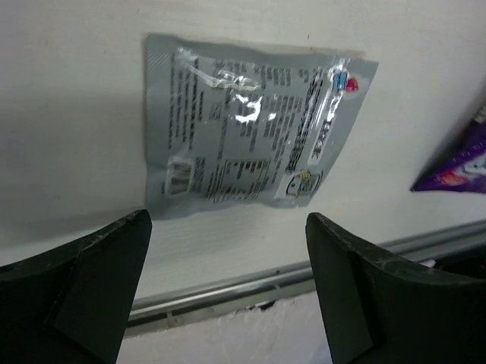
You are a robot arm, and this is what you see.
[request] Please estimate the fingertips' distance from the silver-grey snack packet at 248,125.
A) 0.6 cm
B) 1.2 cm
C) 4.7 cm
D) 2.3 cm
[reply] C) 4.7 cm
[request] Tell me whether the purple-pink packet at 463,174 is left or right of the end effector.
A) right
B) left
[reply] A) right
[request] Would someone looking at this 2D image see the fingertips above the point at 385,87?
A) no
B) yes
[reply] A) no
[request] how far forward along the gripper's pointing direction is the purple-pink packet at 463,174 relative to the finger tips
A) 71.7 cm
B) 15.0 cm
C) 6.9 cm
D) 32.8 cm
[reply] C) 6.9 cm
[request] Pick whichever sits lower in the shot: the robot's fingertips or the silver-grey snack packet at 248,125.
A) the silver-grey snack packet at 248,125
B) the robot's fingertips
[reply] B) the robot's fingertips
